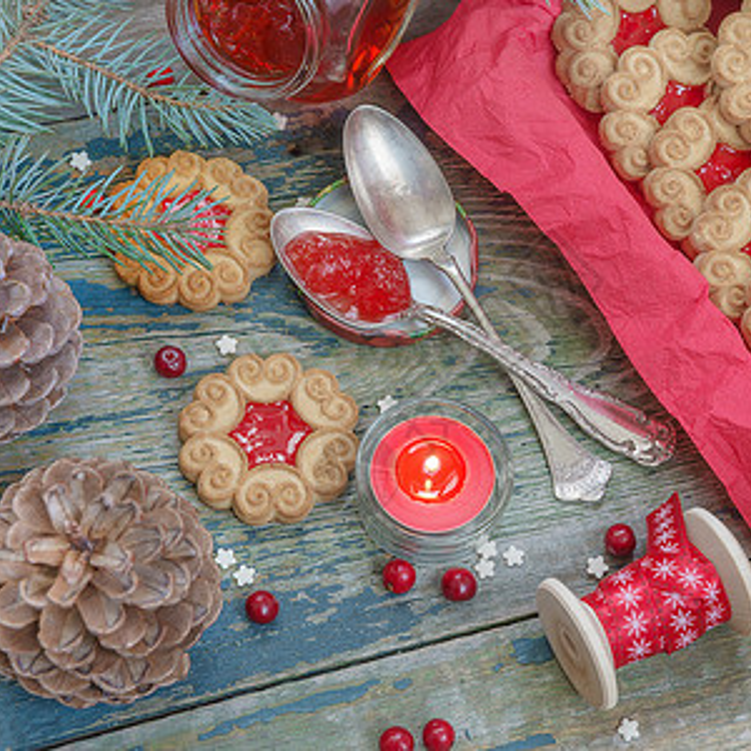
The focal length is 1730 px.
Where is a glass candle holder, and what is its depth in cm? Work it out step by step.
Pixel: (431, 479)
Edges: (404, 556), (459, 404)
Size in the image = sqrt((459 - 404)^2 + (556 - 404)^2) = 162 px
Real size ≈ 5.0 cm
Depth = focal length * real size / size in the image = 1730 * 5.0 / 162 = 53.4 cm
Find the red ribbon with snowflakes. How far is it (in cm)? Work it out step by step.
Pixel: (659, 594)
Edges: (619, 667), (682, 509)
Size in the image = sqrt((682 - 619)^2 + (667 - 509)^2) = 170 px
Real size ≈ 5.0 cm
Depth = focal length * real size / size in the image = 1730 * 5.0 / 170 = 50.9 cm
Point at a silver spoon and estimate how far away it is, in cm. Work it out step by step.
Pixel: (531, 374)
Edges: (271, 224), (667, 454)
Size in the image = sqrt((667 - 271)^2 + (454 - 224)^2) = 458 px
Real size ≈ 14.6 cm
Depth = focal length * real size / size in the image = 1730 * 14.6 / 458 = 55.1 cm
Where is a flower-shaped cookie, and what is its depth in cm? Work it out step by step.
Pixel: (269, 439)
Edges: (181, 449), (354, 426)
Size in the image = sqrt((354 - 181)^2 + (449 - 426)^2) = 175 px
Real size ≈ 5.4 cm
Depth = focal length * real size / size in the image = 1730 * 5.4 / 175 = 53.4 cm
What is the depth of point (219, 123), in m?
0.532
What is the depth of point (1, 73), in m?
0.502
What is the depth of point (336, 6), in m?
0.486
